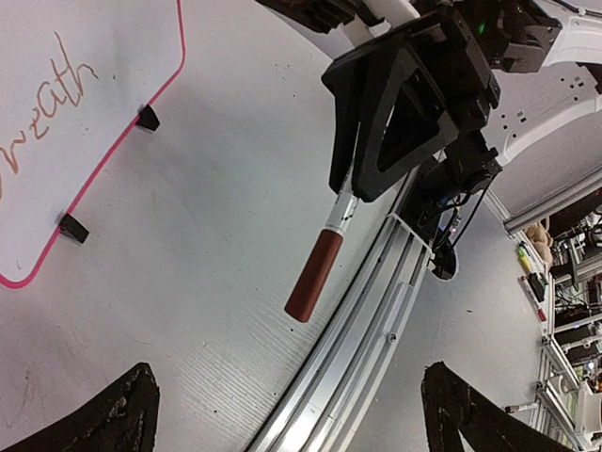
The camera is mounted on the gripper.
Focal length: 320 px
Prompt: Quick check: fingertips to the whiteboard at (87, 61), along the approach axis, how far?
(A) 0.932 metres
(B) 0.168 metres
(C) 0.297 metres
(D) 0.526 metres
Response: (B) 0.168 metres

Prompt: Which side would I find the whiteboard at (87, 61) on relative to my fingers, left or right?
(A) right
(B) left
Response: (B) left

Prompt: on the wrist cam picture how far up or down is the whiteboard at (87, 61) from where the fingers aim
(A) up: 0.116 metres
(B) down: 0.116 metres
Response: (A) up: 0.116 metres

